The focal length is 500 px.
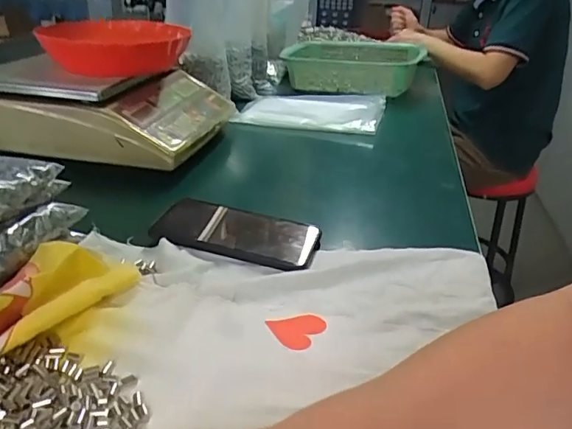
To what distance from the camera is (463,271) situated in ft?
1.557

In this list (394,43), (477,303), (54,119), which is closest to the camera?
(477,303)

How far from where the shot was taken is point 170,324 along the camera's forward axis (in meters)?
0.381

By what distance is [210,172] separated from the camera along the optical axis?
31.16 inches

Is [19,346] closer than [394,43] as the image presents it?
Yes

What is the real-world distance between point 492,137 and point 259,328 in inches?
45.99

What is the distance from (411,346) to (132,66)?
500 millimetres

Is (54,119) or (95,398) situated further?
(54,119)

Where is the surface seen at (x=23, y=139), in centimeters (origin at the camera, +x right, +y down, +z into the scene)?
(-33.5, -9.6, 64.1)

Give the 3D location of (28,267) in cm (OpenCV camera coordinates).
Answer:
(-20.5, 4.2, 39.8)

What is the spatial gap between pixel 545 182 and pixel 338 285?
1400 mm

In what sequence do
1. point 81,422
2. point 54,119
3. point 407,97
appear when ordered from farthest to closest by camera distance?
1. point 407,97
2. point 54,119
3. point 81,422

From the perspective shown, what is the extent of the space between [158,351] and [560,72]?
1.376 metres

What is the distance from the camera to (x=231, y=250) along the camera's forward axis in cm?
48.0

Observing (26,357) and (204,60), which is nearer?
(26,357)

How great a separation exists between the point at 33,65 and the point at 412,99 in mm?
741

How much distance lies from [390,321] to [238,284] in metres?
0.131

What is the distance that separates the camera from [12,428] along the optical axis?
0.939 feet

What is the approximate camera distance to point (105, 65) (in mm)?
647

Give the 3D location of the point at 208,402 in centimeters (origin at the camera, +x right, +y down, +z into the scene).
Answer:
(-5.0, 12.3, 32.7)

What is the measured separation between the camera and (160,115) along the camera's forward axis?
66.0 centimetres

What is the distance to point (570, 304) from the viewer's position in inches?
11.50

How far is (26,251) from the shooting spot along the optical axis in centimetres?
41.2
